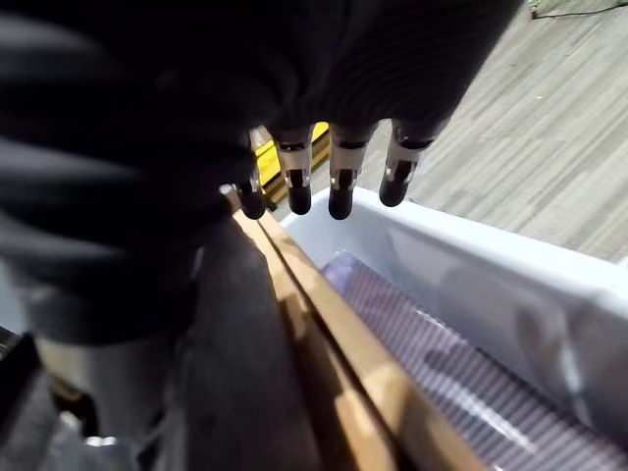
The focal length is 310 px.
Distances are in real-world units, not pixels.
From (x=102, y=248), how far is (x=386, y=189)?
12.2 cm

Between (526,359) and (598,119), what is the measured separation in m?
0.953

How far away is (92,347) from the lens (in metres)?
0.062

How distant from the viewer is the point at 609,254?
56.6 cm

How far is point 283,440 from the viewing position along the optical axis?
8.6 centimetres

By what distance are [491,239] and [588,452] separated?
0.365ft

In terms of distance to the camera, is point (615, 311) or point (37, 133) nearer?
point (37, 133)

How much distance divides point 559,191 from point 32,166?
92.5cm

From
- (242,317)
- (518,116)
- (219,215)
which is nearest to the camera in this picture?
(219,215)

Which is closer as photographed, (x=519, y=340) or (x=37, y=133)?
(x=37, y=133)

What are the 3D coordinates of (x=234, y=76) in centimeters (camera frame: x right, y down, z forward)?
(-1.1, -2.9, 5.2)

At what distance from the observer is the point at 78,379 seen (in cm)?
6.3

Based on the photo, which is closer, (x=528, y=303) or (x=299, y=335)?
(x=299, y=335)

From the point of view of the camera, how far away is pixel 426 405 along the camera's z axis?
0.086 meters

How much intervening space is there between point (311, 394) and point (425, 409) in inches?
1.36

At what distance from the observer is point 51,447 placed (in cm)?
6.3

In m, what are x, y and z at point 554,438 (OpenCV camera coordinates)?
(0.130, 0.095, 0.156)

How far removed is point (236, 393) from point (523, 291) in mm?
141

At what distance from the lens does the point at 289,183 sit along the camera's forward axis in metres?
0.142

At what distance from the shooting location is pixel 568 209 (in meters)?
0.670

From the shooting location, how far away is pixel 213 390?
0.077 meters

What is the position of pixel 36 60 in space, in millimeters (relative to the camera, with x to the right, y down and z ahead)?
(-34, -25, 40)

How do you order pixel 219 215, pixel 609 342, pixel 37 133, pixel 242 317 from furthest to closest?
1. pixel 609 342
2. pixel 242 317
3. pixel 219 215
4. pixel 37 133
